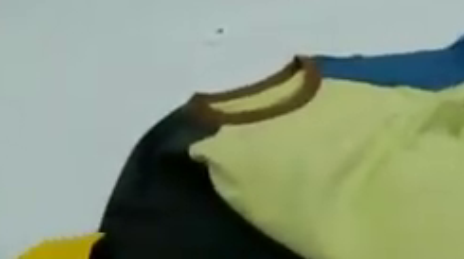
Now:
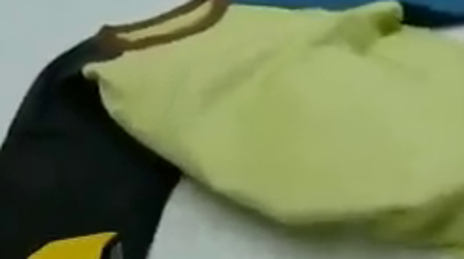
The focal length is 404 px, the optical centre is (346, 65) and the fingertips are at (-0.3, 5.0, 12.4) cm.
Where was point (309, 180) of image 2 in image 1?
out of view
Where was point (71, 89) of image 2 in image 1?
[173, 166]
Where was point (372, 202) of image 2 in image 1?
out of view
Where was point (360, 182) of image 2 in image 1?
out of view
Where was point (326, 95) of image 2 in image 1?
[433, 185]
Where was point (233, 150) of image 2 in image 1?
[363, 246]
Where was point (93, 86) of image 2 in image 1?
[202, 168]
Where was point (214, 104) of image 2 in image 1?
[336, 198]
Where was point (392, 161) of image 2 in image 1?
out of view
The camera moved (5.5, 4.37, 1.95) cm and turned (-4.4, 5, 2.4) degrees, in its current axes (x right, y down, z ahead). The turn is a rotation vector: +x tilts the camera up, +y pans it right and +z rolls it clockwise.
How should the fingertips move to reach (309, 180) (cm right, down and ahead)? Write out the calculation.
Same point in image 1: out of view, so can't triangulate
Depth by eye ≈ 19.4 cm
Right of the camera ≈ -1.8 cm
Down from the camera ≈ 5.7 cm
From the fingertips = (right, down, depth) - fingertips = (-1.8, 5.7, 19.4) - (-0.3, 5.0, 12.4) = (-1.5, 0.7, 7.0) cm
Is that point where the fingertips would close? no
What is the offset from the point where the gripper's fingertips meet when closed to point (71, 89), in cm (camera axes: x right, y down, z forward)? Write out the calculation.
Same point in image 1: (173, 166)
Lens distortion: too large to triangulate
Depth by eye ≈ 25.8 cm
Right of the camera ≈ -21.3 cm
Down from the camera ≈ 1.8 cm
From the fingertips = (right, down, depth) - fingertips = (-21.3, 1.8, 25.8) - (-0.3, 5.0, 12.4) = (-21.0, -3.2, 13.4) cm
Is that point where the fingertips would close? no
